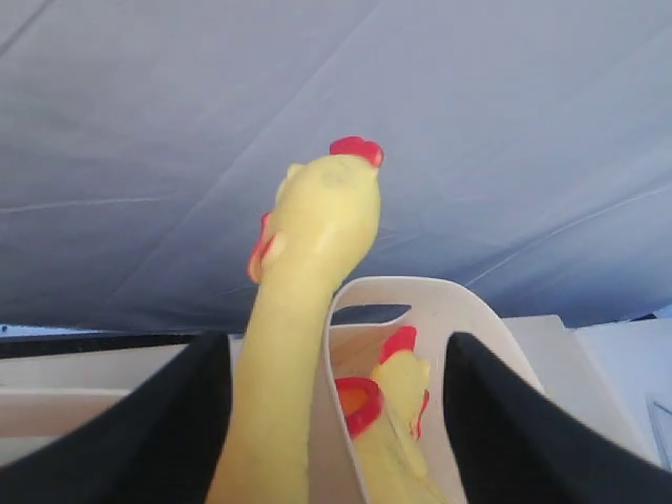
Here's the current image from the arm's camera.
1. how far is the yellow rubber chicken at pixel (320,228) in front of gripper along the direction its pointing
8.1 cm more.
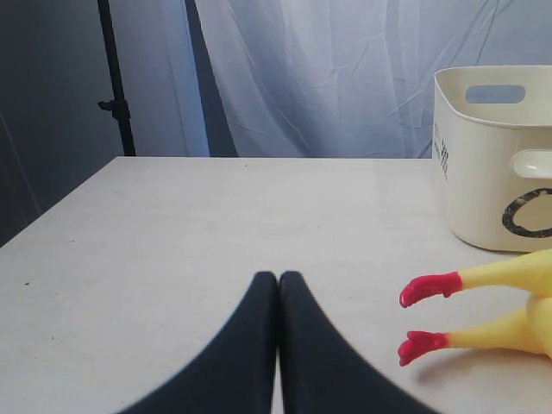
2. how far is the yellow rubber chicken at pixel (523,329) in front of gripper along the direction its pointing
15.9 cm more.
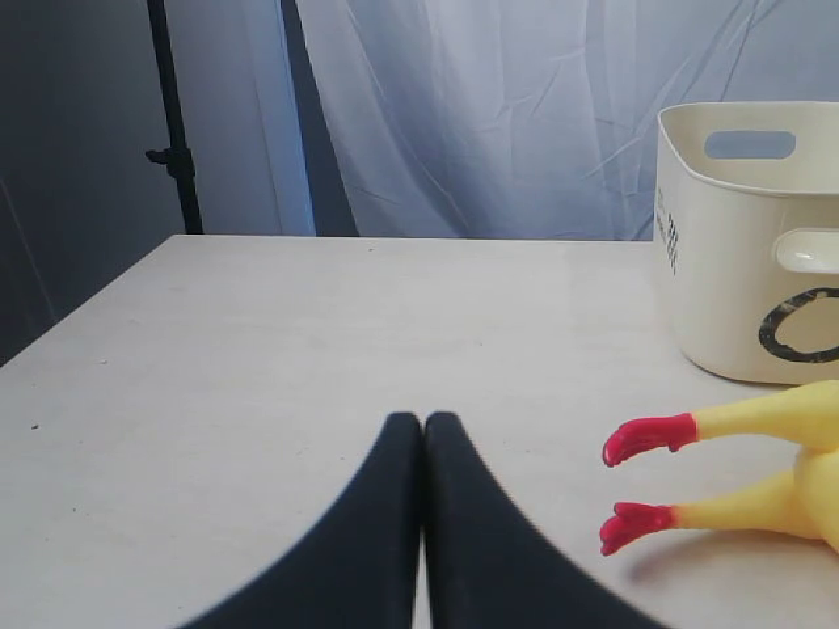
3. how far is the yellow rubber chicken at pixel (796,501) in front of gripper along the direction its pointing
15.8 cm more.
